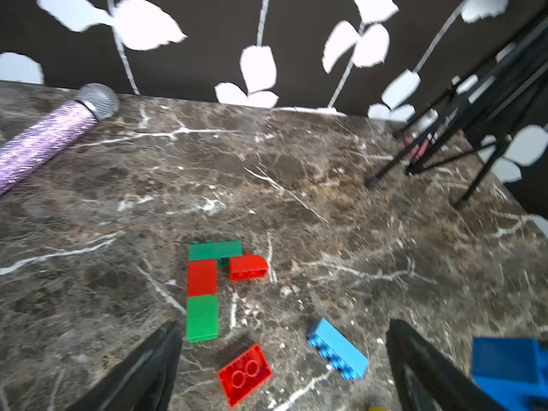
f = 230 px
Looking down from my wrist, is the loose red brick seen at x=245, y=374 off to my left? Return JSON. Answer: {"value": true}
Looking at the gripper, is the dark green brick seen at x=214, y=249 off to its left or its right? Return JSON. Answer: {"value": "left"}
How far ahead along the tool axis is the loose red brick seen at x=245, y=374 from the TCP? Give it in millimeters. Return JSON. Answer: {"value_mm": 73}
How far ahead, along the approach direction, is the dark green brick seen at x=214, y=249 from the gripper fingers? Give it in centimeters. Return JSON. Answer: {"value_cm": 16.7}
